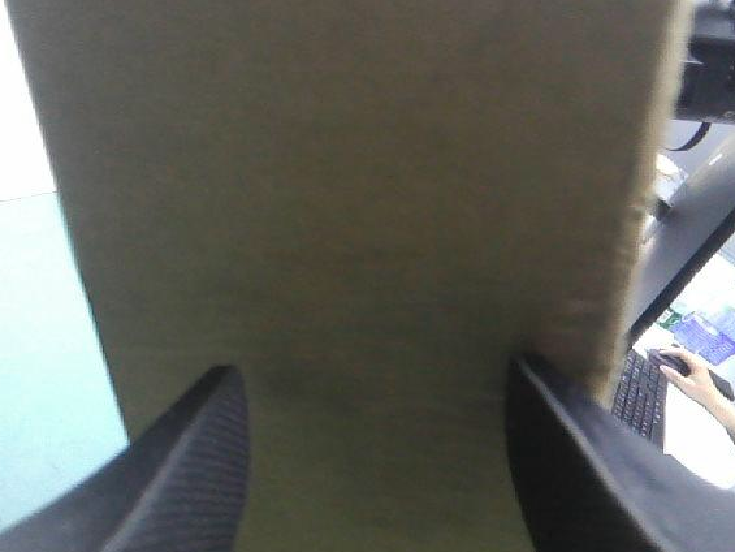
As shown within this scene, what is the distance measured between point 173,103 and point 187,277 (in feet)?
0.112

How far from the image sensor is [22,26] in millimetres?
108

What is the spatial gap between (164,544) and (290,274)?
5.4 centimetres

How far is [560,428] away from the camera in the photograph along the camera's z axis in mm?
92

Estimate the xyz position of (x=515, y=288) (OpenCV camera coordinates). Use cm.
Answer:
(2.7, 0.2, 11.5)

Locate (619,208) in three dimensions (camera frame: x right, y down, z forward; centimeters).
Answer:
(4.2, -1.1, 10.6)

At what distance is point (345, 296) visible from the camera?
0.122m

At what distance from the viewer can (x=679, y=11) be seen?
0.304 ft

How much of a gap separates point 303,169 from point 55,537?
0.066 meters

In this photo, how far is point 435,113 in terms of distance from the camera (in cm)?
10.4

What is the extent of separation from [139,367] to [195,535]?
5.5 centimetres

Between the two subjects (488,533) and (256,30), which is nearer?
(256,30)

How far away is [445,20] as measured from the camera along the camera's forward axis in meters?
0.097

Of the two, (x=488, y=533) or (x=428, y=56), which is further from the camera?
(x=488, y=533)

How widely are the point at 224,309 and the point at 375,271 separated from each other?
0.032 meters

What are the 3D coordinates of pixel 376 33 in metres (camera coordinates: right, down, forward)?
(0.001, -0.038, 0.100)

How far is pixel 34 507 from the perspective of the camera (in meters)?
0.447

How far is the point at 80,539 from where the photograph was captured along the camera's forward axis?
6.9 cm

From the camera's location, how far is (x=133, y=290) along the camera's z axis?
12.9 cm

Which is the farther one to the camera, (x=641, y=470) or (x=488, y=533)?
(x=488, y=533)

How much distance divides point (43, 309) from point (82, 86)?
1.706 ft
